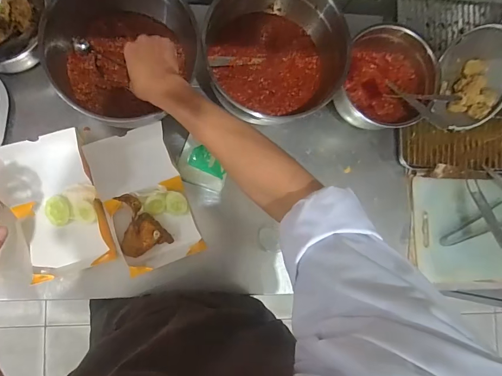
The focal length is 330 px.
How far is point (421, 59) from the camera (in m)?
0.590
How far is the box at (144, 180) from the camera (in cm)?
64.3
